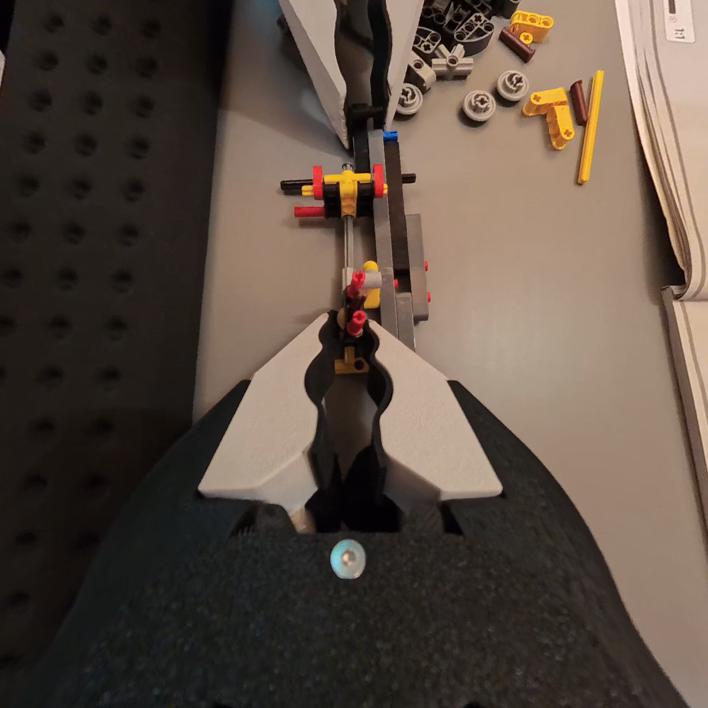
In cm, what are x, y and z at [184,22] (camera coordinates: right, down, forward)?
(-8.5, -16.7, 14.9)

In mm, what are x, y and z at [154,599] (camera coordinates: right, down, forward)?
(-30, 37, 45)

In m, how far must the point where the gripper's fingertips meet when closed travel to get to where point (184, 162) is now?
0.11

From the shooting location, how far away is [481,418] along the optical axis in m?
0.08

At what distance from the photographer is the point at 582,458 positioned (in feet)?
0.49

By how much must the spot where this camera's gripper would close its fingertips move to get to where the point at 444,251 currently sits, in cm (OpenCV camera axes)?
(5.0, -4.1, 1.0)

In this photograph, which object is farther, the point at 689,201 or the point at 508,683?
the point at 689,201

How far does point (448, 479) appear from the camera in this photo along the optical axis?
0.216 ft

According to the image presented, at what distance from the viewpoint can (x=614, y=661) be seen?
0.04 metres

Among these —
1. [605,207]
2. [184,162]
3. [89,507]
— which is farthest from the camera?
[605,207]

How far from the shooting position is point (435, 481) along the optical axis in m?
0.07

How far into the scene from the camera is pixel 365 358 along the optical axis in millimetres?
128

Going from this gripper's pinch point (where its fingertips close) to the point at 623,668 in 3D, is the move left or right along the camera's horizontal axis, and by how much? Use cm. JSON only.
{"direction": "right", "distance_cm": 3.8}

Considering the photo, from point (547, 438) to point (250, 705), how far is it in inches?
6.29

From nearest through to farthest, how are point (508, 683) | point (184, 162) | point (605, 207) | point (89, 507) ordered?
point (508, 683) → point (89, 507) → point (184, 162) → point (605, 207)

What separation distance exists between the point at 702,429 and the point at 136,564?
23.5 cm

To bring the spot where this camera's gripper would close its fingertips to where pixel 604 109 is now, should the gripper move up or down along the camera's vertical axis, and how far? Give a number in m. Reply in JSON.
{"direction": "up", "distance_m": 0.130}

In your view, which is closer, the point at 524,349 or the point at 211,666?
the point at 211,666

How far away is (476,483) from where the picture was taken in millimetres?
65

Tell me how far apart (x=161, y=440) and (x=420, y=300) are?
13.6 cm

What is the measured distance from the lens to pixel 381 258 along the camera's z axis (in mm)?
148

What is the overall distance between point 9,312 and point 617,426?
29.0cm

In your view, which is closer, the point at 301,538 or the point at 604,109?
the point at 301,538

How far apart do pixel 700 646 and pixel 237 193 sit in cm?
32.1

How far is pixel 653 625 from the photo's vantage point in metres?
0.14

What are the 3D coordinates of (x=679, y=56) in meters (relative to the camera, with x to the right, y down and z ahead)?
(0.197, -0.181, 0.180)

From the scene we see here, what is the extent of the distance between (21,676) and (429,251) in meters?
0.25
